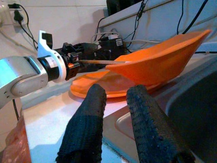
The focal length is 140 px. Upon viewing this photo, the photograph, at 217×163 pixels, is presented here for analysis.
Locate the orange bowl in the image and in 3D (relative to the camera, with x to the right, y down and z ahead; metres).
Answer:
(159, 61), at (0.076, -0.027, 0.197)

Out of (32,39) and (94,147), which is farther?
(32,39)

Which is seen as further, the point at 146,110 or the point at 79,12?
the point at 79,12

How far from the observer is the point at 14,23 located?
0.645m

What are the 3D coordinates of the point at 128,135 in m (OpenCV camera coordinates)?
(0.022, 0.058, 0.140)

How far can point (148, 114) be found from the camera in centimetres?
6.8

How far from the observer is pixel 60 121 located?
213 mm

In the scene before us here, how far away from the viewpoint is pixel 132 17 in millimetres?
673

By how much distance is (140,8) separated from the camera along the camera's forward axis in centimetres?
57.8

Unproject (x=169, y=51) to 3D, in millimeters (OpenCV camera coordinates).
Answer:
(85, -38, 186)

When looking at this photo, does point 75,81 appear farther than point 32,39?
No

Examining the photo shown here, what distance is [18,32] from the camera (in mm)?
663

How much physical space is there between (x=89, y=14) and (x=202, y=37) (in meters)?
0.817

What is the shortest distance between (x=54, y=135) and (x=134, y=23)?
25.24 inches

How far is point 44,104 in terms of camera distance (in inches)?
11.86

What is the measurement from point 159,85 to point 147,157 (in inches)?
8.19

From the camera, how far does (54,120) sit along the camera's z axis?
0.222 m

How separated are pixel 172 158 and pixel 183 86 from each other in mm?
229
